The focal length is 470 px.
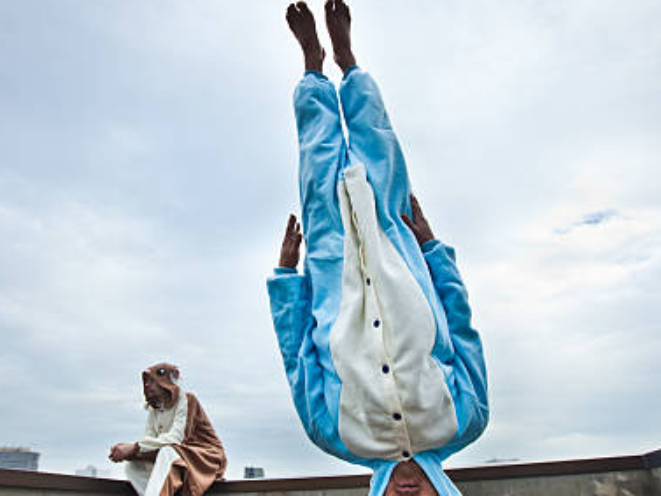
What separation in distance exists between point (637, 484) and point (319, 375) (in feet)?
9.50

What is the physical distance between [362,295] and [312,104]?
3.21 feet

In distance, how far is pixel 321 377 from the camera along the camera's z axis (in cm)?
183

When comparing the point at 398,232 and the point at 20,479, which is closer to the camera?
the point at 398,232

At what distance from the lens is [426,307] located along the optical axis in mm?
1657

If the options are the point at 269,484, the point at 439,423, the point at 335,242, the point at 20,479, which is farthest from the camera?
the point at 269,484

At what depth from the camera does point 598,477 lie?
3.40 meters

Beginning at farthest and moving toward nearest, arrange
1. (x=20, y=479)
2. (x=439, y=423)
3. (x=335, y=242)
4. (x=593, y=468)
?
(x=593, y=468)
(x=20, y=479)
(x=335, y=242)
(x=439, y=423)

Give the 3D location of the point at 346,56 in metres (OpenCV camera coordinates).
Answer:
(0.07, -0.92, 2.35)

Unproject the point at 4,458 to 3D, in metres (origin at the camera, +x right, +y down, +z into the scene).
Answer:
(-21.54, 13.89, 28.60)

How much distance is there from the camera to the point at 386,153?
2.03 metres

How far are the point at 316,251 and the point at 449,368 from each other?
722 millimetres

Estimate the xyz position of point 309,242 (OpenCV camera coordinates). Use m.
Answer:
(-0.10, -0.02, 2.04)

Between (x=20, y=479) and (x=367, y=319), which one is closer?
(x=367, y=319)

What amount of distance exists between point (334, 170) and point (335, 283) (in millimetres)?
487

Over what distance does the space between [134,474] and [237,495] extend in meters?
0.94

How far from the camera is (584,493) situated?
3375 mm

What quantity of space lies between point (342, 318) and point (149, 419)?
3099 mm

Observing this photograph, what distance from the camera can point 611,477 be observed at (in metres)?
3.38

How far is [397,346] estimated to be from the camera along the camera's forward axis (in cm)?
162

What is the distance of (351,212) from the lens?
1.86 metres

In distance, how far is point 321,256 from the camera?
1.98 m
